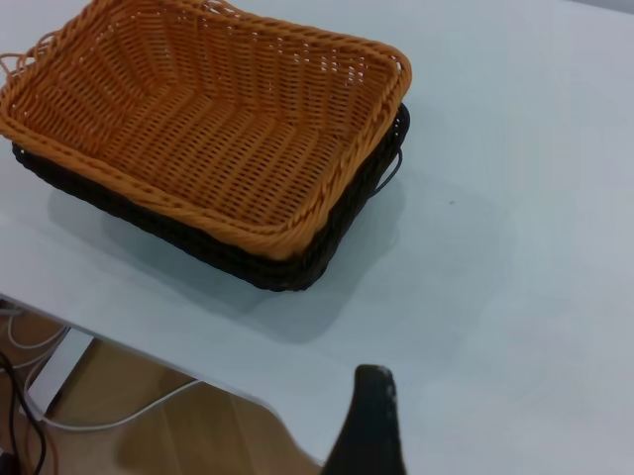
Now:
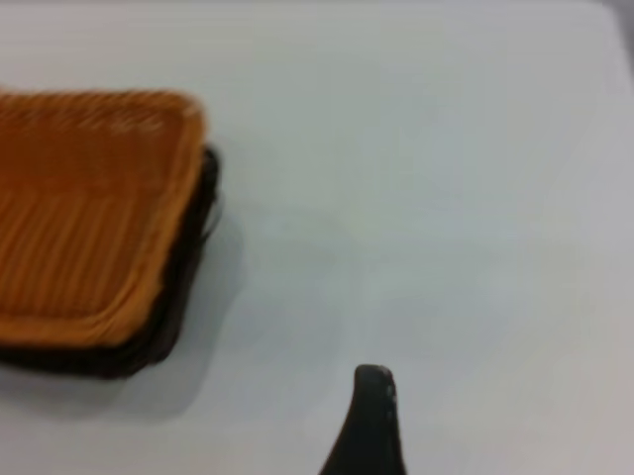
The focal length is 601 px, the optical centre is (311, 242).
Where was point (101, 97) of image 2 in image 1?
[320, 34]
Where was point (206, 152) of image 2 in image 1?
[398, 110]
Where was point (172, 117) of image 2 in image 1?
[380, 68]
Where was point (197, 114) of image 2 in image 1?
[404, 71]
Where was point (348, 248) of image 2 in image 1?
[505, 241]
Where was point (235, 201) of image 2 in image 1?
[405, 165]
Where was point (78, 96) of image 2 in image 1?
[300, 28]
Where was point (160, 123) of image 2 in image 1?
[365, 72]
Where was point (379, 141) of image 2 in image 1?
[569, 144]
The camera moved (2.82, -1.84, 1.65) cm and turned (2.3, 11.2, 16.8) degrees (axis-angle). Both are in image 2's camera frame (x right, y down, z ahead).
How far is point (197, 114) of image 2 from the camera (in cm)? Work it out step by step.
Same point in image 1: (404, 71)
Lens distortion: small
Without the rotation = (404, 71) rotated by (-2.3, -11.2, -16.8) degrees = (238, 95)
Shift in x = 238 - 197 = 41 px
Pixels from centre = 238 - 311 = -73 px
Depth = (focal length * move right - pixels from centre * move ahead) / shift = (601 * 2.82 - (-73) * 1.65) / 41 = (1694.82 - (-120.45)) / 41 = 1815.27 / 41 = 44.3 cm
